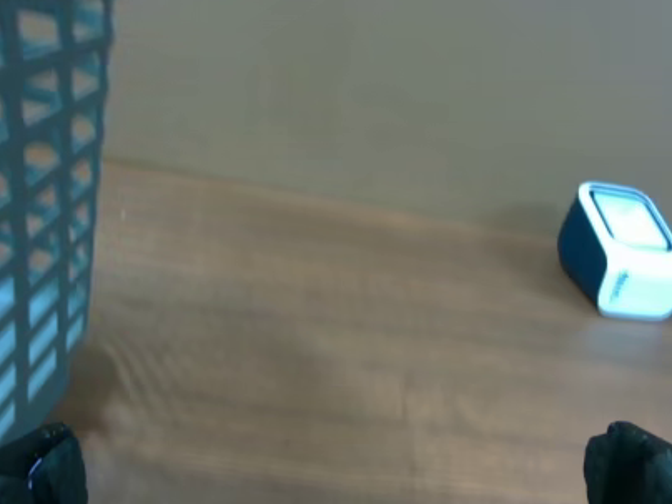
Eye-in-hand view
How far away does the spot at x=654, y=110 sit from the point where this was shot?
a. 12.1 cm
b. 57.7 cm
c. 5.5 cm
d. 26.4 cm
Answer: b. 57.7 cm
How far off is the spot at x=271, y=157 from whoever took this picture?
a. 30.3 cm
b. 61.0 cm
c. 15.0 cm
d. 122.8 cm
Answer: b. 61.0 cm
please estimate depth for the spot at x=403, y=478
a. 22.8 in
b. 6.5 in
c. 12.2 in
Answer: c. 12.2 in
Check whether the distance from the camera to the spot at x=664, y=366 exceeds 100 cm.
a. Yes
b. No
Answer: b. No
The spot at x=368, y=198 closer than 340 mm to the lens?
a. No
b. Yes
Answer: a. No
